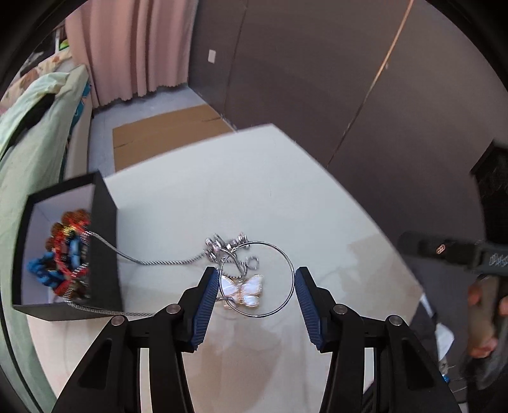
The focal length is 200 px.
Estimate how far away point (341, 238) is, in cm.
21.0
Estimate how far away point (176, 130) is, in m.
0.949
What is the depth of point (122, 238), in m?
0.160
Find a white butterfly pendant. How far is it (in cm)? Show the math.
Location: (242, 293)
Endpoints: (223, 291), (261, 290)
Apparent size = √((261 − 223)² + (291 − 290)²) = 38 px
True size ≈ 3.2 cm
Distance from the camera = focal length × true size ÷ apparent size = 200 × 3.2 ÷ 38 = 16.8 cm
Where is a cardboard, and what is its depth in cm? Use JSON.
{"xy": [147, 138], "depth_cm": 87.8}
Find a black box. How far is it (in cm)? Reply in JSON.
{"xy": [103, 284], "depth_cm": 10.2}
